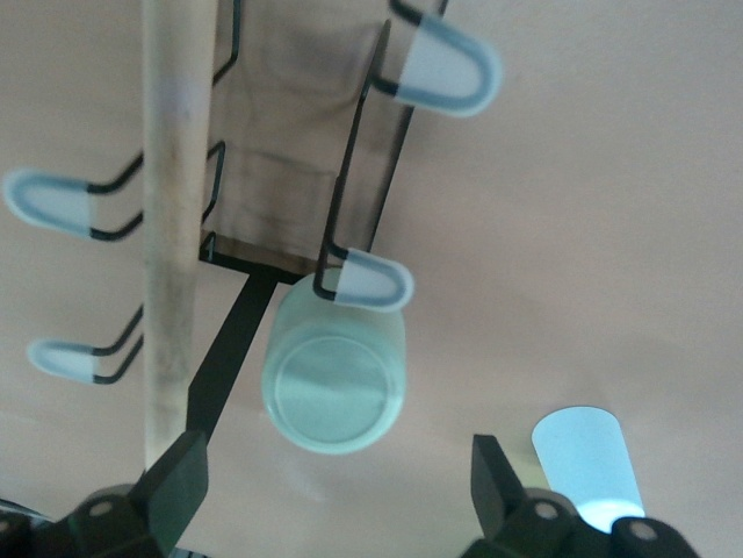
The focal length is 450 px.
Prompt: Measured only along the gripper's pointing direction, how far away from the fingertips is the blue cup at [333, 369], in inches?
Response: 1.9

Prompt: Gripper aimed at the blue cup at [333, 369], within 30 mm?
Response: yes

